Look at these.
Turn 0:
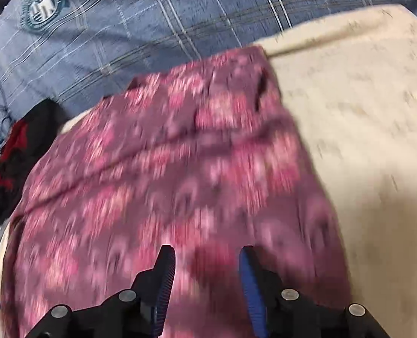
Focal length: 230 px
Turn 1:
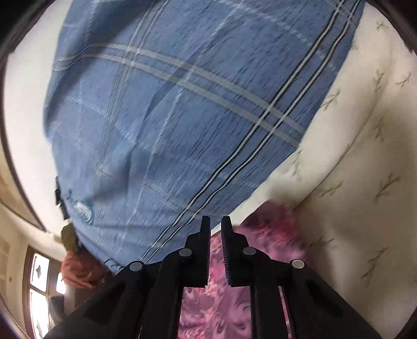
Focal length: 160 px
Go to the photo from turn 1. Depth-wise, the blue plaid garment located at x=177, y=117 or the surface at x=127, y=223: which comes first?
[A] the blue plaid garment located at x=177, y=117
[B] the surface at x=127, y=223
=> [A] the blue plaid garment located at x=177, y=117
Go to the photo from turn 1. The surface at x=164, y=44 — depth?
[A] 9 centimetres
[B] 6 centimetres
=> [A] 9 centimetres
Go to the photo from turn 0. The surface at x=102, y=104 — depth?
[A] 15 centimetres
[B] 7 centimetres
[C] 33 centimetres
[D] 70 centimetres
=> [C] 33 centimetres
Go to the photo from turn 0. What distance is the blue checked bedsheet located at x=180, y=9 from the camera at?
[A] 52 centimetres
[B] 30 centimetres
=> [B] 30 centimetres
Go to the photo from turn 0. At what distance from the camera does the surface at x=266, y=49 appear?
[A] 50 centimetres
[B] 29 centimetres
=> [B] 29 centimetres
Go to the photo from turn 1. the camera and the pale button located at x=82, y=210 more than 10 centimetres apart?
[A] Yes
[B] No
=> [A] Yes
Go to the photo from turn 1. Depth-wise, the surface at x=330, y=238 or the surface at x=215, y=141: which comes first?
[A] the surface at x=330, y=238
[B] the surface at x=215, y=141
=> [A] the surface at x=330, y=238
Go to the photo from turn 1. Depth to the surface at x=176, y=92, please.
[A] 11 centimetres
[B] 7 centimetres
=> [A] 11 centimetres
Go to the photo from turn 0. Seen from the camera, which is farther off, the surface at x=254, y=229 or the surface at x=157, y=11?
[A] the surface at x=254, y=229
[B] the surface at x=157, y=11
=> [B] the surface at x=157, y=11
